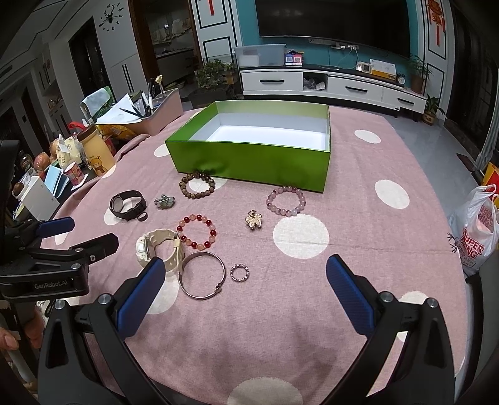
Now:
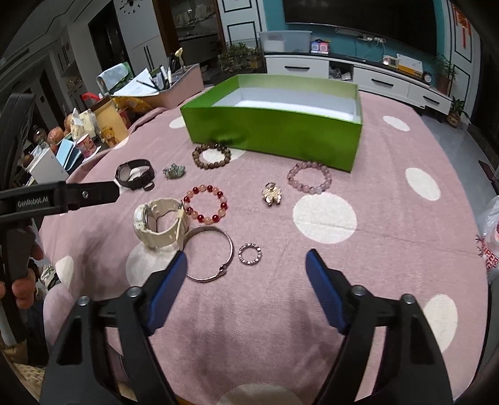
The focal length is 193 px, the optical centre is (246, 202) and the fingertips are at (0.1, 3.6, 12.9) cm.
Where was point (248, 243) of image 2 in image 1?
[237, 264]
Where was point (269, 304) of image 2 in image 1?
[259, 312]
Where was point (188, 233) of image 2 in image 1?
[185, 259]
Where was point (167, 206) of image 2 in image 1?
[163, 235]
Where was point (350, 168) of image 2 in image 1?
[322, 189]
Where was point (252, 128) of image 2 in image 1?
[232, 159]
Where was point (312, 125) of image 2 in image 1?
[285, 154]
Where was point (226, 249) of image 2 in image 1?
[218, 270]
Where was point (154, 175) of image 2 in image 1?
[146, 206]
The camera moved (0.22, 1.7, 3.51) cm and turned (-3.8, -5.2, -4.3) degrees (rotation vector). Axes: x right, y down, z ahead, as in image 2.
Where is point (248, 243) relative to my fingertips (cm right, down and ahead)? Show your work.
In image 1: (237, 264)
Lens distortion: small
Corrected for the turn = (237, 264) rotated by (3.8, 5.2, 4.3) degrees = (250, 250)
Disparity in y = 250 - 243 = 7 px, too small to triangulate
Depth by eye ≈ 18.8 cm
Right of the camera = (x - centre x) * depth / focal length = (248 - 246) * 18.8 / 193 = 0.2 cm
Down from the camera = (y - centre y) * depth / focal length = (243 - 202) * 18.8 / 193 = 4.0 cm
Offset = (right, down, depth) - fingertips = (0.2, 4.0, 18.8) - (0.1, 3.6, 12.9) = (0.1, 0.4, 5.9) cm
Between the fingers? no
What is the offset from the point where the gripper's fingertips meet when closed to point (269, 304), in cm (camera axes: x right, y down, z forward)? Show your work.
In image 1: (259, 312)
Lens distortion: too large to triangulate
Depth by eye ≈ 14.8 cm
Right of the camera ≈ 1.9 cm
Down from the camera ≈ 8.8 cm
Offset = (right, down, depth) - fingertips = (1.9, 8.8, 14.8) - (0.1, 3.6, 12.9) = (1.8, 5.2, 1.9) cm
Between the fingers? no
